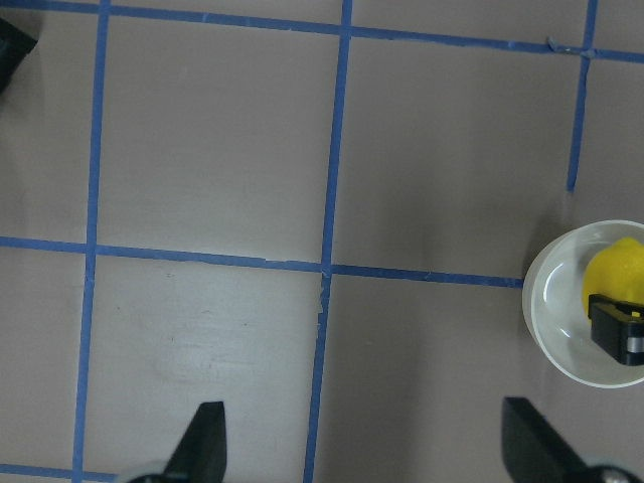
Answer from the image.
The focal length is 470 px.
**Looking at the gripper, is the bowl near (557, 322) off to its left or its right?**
From what I can see, right.

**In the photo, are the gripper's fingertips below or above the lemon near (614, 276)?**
In the photo, the gripper's fingertips are below the lemon near (614, 276).

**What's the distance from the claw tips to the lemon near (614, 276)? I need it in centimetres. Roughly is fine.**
I'd put it at 32 cm.

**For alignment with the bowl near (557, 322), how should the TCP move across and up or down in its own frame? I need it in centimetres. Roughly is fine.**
Move 22 cm right and 6 cm down.

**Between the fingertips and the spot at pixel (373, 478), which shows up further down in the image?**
In the image, the spot at pixel (373, 478) appears further down.

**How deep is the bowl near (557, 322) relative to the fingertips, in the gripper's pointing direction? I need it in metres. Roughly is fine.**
0.31 m in the pointing direction.

